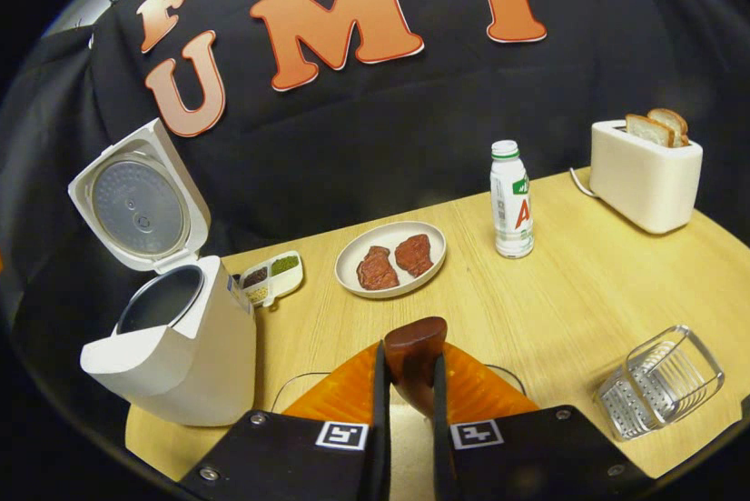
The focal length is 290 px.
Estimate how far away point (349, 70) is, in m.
0.560
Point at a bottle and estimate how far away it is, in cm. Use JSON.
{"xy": [510, 180], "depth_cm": 37.6}
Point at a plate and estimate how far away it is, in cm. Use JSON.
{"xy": [389, 235], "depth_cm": 58.4}
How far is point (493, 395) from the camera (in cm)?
8.5
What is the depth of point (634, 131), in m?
0.362
